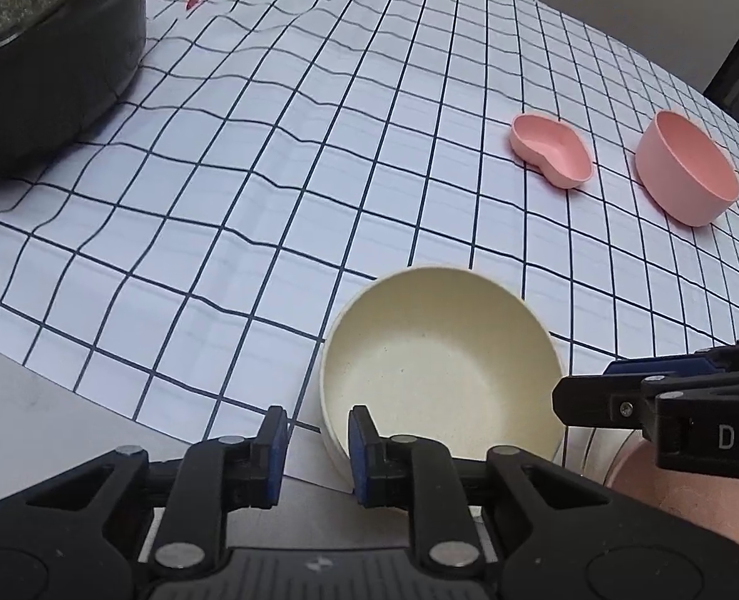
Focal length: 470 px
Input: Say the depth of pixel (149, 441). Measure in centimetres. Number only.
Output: 21
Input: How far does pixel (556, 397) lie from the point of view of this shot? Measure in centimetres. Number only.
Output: 18
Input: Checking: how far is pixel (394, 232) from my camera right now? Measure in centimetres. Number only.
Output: 30
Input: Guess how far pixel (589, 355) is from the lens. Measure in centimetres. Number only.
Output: 28
